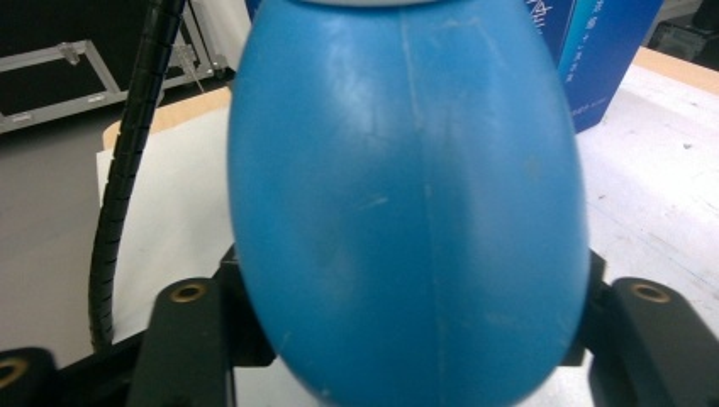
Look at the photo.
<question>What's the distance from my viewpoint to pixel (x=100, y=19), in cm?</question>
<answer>About 130.0 centimetres.</answer>
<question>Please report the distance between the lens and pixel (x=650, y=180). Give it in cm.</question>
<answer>That's 25.9 centimetres.</answer>
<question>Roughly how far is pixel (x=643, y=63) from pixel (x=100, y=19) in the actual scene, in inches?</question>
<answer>Just about 63.1 inches.</answer>
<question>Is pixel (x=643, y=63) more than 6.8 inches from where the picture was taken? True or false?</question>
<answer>True.</answer>
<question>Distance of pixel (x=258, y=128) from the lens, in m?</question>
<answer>It's roughly 0.062 metres from the lens.</answer>
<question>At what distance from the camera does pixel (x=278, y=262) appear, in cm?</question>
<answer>It's roughly 6.2 centimetres from the lens.</answer>
